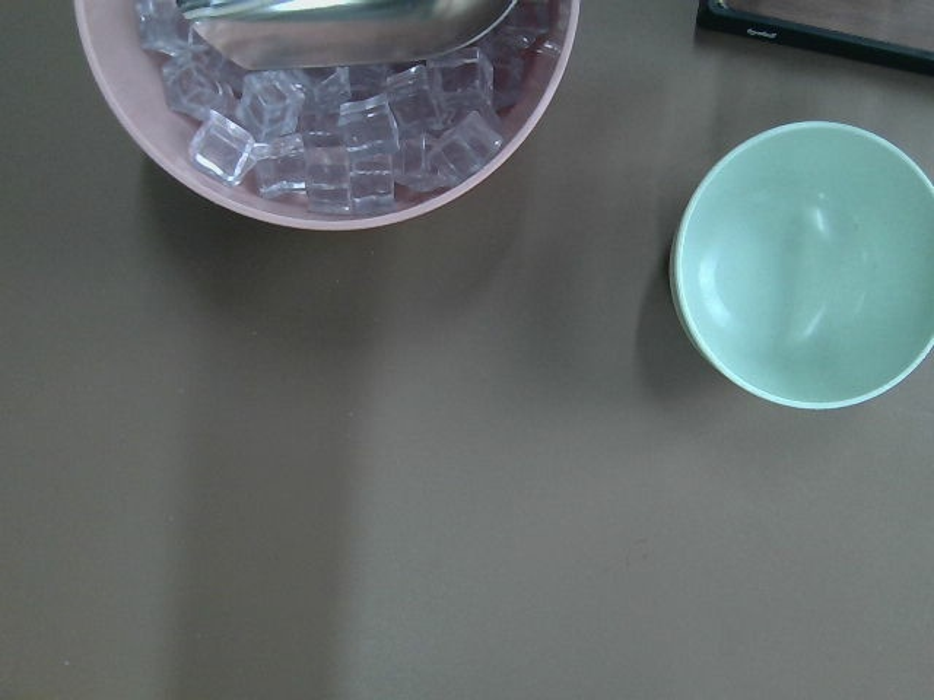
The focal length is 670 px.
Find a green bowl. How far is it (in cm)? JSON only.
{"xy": [801, 263], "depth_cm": 36.5}
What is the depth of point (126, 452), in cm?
35.7
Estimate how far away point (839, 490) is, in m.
0.376
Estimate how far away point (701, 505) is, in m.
0.372
